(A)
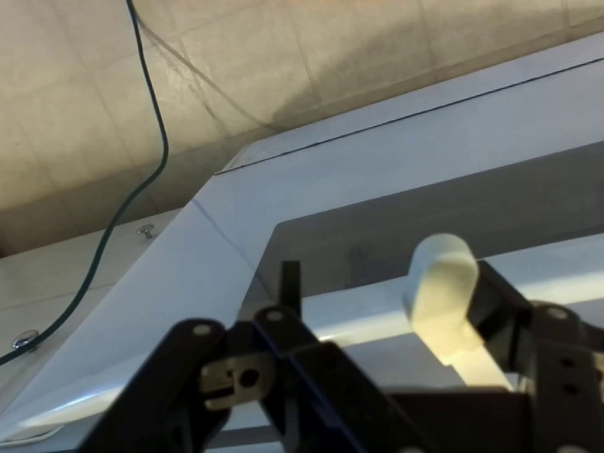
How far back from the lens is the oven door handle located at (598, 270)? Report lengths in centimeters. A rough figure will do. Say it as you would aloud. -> eighteen centimetres
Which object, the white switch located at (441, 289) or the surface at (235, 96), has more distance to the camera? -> the surface at (235, 96)
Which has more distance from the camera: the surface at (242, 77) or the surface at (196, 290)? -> the surface at (242, 77)
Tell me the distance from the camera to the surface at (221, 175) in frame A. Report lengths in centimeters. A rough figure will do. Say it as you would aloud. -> seventy-five centimetres
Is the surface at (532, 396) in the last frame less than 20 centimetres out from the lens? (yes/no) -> yes
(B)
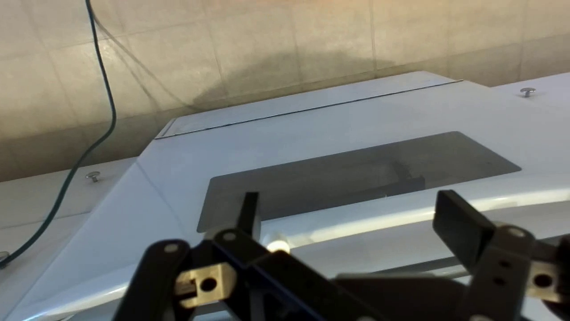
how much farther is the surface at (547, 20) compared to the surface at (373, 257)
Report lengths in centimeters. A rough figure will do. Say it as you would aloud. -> seventy centimetres
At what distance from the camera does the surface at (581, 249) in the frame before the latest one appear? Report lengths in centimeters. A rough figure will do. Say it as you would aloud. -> nineteen centimetres
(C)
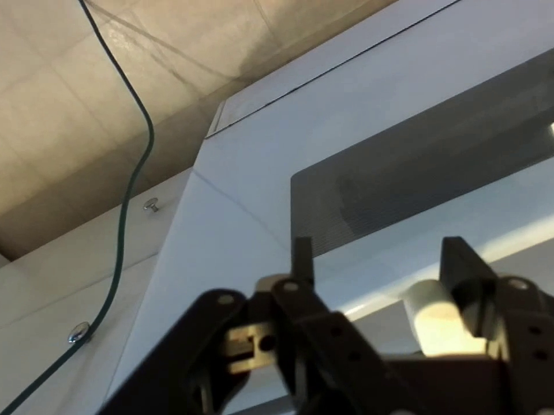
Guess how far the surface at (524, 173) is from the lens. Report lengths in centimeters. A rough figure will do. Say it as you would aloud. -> twenty-eight centimetres
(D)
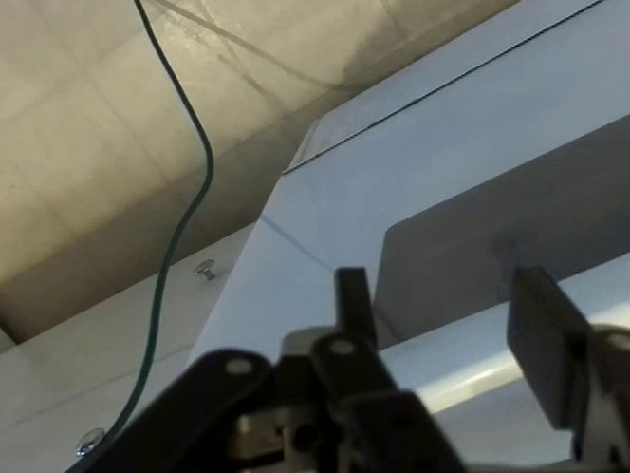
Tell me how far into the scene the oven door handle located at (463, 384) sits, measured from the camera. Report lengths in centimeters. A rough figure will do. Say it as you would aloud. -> twenty-five centimetres
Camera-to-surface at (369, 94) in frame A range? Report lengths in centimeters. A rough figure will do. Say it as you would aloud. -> ninety-five centimetres
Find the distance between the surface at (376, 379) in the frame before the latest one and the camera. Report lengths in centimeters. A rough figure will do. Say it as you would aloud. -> eight centimetres
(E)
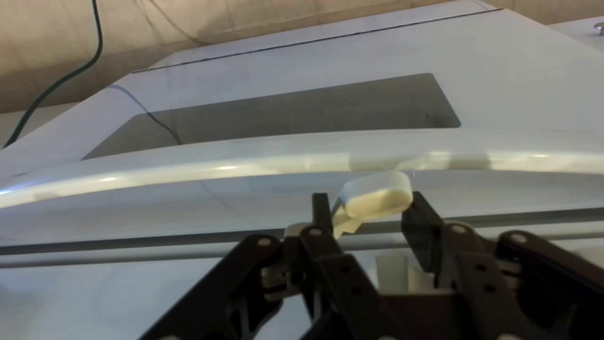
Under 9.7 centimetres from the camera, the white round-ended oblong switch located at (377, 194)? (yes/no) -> no
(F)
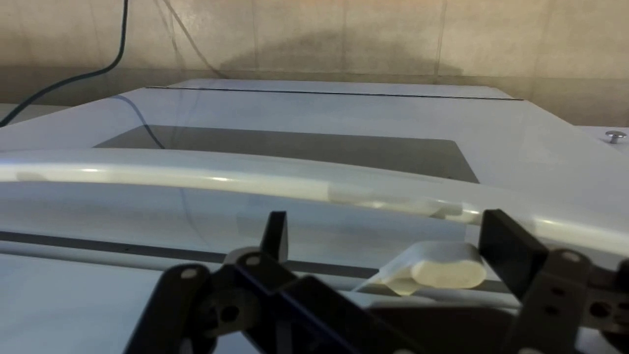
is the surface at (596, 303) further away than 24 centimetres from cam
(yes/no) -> no
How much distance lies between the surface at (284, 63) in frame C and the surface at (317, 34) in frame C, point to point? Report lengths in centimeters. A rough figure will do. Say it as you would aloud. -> nine centimetres
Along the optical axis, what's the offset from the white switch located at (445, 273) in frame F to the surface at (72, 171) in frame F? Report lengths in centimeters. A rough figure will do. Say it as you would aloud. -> six centimetres
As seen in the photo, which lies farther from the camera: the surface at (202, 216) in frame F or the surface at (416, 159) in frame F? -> the surface at (416, 159) in frame F
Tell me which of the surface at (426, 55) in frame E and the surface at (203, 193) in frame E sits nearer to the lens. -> the surface at (203, 193) in frame E
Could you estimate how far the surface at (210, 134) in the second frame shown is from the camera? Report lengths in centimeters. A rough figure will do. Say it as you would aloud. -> seventy-three centimetres
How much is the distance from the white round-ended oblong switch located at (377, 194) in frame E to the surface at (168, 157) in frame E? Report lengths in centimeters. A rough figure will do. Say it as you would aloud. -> fifteen centimetres
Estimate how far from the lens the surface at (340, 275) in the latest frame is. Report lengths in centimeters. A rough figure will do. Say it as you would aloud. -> twenty centimetres
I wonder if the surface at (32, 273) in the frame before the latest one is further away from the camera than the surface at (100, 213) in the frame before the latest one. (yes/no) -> no
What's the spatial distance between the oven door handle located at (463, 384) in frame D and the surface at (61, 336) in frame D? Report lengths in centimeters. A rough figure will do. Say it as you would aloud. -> ninety-eight centimetres
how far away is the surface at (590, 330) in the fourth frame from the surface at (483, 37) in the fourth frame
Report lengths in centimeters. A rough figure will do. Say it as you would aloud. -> seventy-four centimetres
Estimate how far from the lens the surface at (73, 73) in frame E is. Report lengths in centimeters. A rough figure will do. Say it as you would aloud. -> seventy-four centimetres
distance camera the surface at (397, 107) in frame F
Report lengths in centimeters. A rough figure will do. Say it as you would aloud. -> fifty-nine centimetres
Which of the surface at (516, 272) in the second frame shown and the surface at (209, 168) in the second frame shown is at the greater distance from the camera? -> the surface at (209, 168) in the second frame shown
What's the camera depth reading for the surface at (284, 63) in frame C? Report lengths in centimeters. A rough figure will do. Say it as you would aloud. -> ninety-four centimetres
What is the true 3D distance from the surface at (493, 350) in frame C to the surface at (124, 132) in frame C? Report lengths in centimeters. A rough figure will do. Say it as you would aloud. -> one hundred seven centimetres
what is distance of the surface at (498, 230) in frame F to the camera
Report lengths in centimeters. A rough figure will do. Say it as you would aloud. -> fourteen centimetres
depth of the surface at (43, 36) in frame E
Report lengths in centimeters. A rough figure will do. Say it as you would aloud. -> one hundred four centimetres
